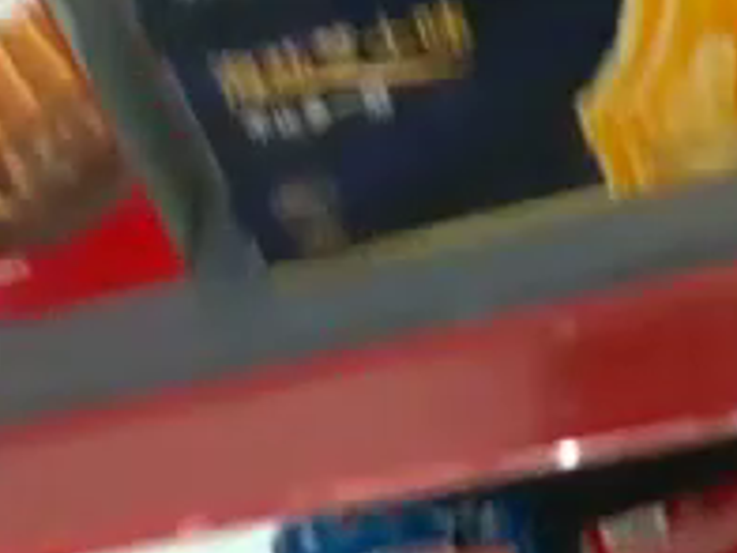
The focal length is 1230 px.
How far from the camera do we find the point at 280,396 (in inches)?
12.16

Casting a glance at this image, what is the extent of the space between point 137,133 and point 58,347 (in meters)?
0.062

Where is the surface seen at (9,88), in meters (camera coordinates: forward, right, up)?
(0.299, -0.084, 0.043)

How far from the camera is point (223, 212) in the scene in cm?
35.1

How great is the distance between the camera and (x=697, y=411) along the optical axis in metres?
0.299

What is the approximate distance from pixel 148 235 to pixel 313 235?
0.148 ft

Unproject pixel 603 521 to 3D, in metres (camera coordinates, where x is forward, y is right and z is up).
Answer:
(0.639, 0.120, -0.127)

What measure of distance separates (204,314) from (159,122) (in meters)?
0.052

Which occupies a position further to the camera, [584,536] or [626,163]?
[584,536]

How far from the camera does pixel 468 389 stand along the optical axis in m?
0.303

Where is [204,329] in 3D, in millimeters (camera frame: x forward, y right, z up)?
(324, -42, -14)

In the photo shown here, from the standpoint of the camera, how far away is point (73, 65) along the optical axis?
0.296 metres

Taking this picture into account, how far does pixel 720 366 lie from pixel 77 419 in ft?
0.524

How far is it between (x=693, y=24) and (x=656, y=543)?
0.391 m

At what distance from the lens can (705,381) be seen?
0.974ft

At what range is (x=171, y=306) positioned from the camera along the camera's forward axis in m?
0.333

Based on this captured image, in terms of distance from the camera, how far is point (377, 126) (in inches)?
11.62

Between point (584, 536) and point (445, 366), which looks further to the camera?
point (584, 536)

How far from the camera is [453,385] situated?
0.303 meters

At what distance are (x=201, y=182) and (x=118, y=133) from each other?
5.2 centimetres
